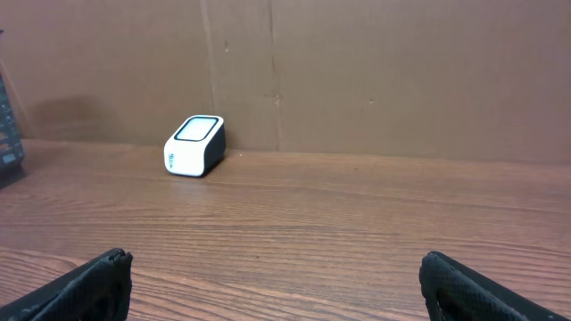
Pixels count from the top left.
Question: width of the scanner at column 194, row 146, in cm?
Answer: About 12.2 cm across.

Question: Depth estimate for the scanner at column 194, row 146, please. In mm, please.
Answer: That's 543 mm.

